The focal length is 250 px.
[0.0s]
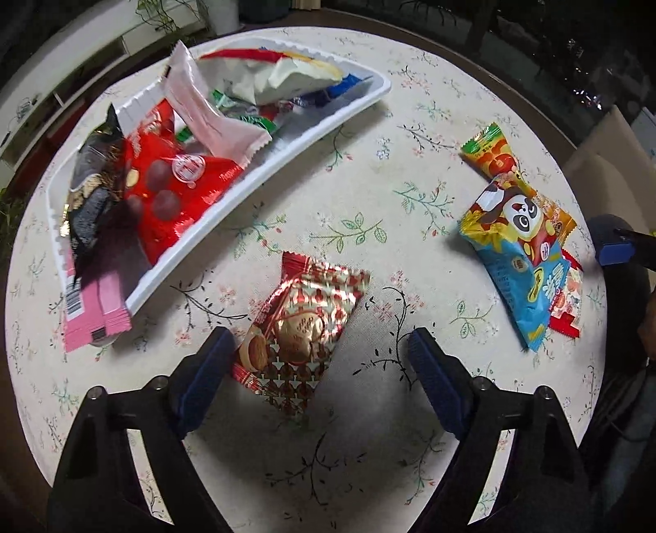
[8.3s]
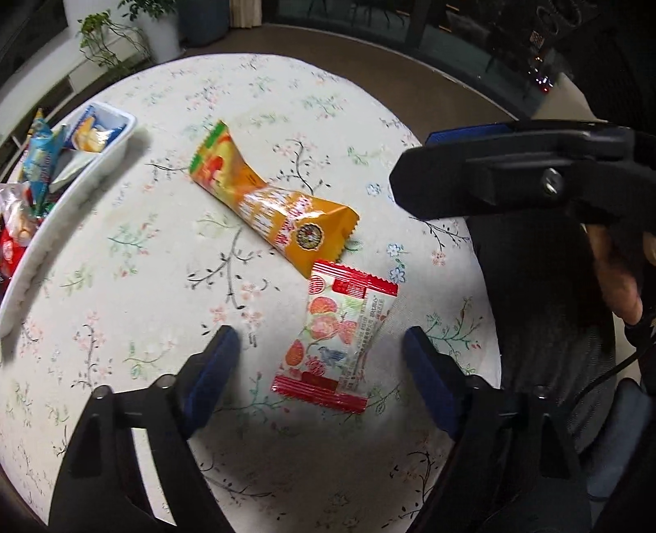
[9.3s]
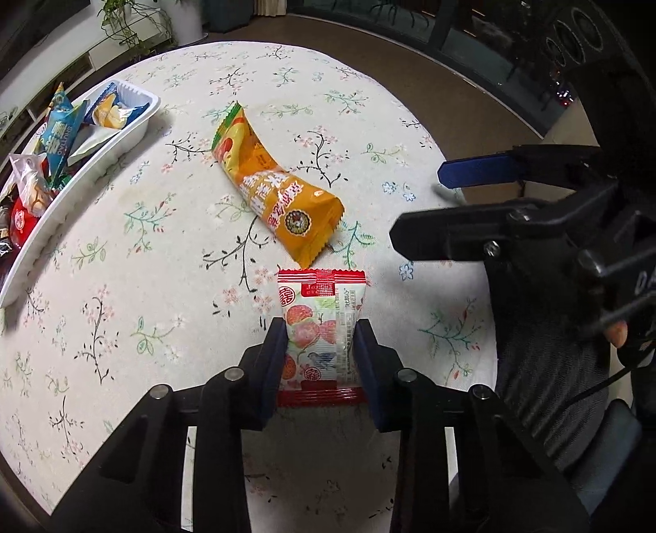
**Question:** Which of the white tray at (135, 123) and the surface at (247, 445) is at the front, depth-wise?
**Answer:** The surface at (247, 445).

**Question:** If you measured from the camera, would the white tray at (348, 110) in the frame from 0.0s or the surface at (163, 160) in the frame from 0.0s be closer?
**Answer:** The surface at (163, 160) in the frame from 0.0s.

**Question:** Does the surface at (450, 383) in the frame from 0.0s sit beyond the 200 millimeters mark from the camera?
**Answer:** No.

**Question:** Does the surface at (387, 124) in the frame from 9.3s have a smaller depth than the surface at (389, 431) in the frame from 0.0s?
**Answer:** No.

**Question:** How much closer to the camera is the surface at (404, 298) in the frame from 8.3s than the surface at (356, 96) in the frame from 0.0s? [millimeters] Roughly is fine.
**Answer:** 23 millimeters.

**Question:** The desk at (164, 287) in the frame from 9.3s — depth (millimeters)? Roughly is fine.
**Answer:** 133 millimeters.

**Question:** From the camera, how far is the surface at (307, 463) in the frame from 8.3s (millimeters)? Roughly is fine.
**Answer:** 101 millimeters.

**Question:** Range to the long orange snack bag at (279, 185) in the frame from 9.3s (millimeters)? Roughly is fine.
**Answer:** 129 millimeters.

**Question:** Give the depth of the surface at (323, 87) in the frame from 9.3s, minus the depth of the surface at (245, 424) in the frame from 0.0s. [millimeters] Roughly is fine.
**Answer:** 111 millimeters.

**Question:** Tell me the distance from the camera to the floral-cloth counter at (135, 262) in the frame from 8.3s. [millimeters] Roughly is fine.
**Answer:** 136 millimeters.

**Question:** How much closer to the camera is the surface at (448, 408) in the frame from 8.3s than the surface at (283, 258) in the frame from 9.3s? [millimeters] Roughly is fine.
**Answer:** 80 millimeters.

